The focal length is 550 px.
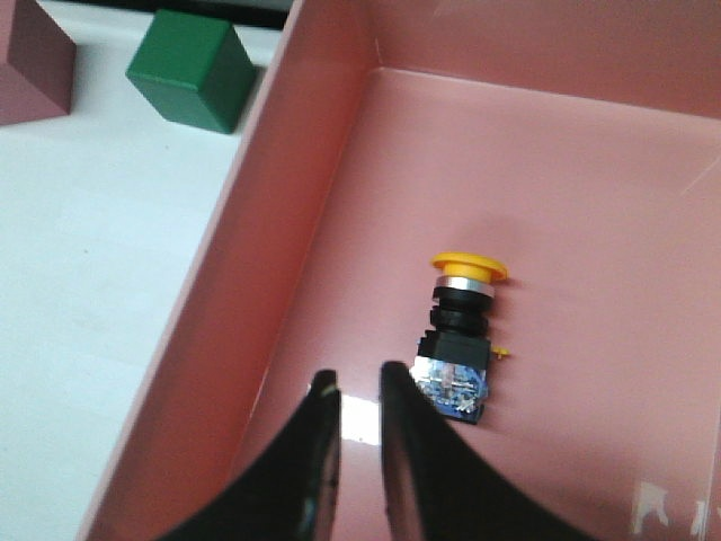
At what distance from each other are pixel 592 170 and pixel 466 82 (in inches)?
3.43

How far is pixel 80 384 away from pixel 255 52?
0.223 m

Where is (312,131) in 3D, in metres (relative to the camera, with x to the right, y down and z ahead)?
(-0.026, -0.064, 0.279)

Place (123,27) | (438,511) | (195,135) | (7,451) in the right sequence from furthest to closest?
(123,27)
(195,135)
(7,451)
(438,511)

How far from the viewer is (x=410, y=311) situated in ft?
0.940

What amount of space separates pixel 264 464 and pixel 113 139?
0.321m

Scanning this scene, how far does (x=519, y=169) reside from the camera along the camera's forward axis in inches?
12.00

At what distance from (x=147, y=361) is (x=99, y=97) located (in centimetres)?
17.8

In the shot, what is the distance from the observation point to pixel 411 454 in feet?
0.264

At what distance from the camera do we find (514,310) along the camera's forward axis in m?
0.281

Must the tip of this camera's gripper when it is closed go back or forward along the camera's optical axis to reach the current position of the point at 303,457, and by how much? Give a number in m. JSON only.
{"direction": "back", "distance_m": 0.037}

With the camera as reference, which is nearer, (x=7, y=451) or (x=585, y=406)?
(x=585, y=406)

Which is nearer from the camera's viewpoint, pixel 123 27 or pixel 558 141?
pixel 558 141

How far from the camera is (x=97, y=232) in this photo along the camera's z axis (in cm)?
32.7

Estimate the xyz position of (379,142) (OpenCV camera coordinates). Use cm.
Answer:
(0.8, -6.8, 32.2)

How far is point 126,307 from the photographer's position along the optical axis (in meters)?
0.308

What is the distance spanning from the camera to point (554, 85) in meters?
0.304

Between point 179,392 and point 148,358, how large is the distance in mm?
91

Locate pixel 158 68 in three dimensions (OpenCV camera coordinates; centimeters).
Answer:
(-11.3, -10.4, 30.3)

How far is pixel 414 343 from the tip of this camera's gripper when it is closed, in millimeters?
166

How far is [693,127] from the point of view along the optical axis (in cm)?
30.0

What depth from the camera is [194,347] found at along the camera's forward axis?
21.9cm

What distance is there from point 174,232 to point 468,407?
7.54 inches

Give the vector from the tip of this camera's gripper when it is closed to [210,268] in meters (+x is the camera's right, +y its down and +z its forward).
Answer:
(-0.061, -0.028, 0.100)

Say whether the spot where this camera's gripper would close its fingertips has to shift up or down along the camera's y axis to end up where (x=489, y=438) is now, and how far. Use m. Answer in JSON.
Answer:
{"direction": "down", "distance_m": 0.053}

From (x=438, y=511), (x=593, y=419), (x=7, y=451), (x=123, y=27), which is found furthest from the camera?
(x=123, y=27)

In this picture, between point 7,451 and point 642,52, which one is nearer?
point 642,52
